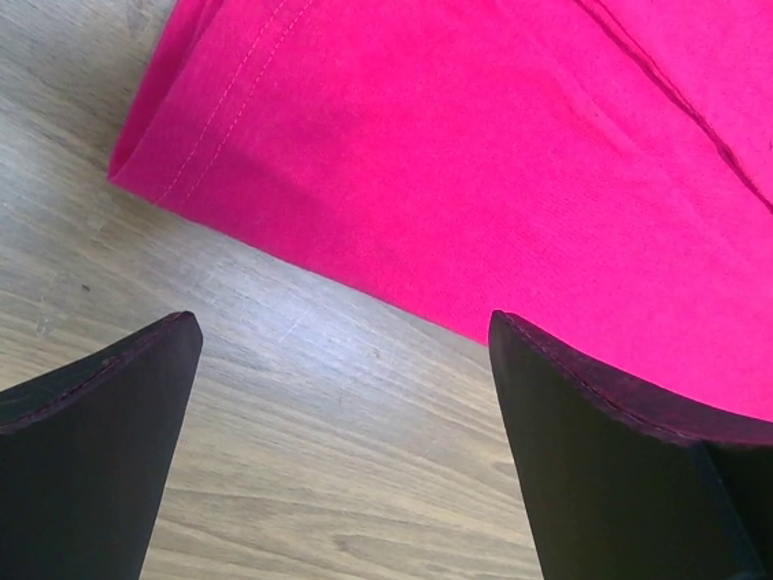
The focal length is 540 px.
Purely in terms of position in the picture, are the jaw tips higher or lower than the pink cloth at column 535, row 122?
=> Lower
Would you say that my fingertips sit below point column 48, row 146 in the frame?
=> Yes
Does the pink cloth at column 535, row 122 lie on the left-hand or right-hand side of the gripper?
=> Right
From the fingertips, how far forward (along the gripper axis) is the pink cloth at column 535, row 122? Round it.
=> Approximately 10 cm
